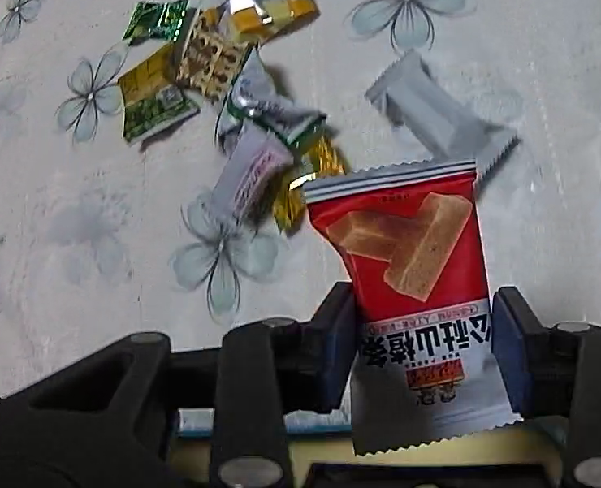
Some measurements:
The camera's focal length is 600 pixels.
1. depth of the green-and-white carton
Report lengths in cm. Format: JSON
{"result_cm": null}
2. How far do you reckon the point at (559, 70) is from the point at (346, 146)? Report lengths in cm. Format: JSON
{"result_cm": 12.4}
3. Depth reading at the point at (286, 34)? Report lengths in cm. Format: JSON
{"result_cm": 37.2}
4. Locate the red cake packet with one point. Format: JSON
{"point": [413, 269]}
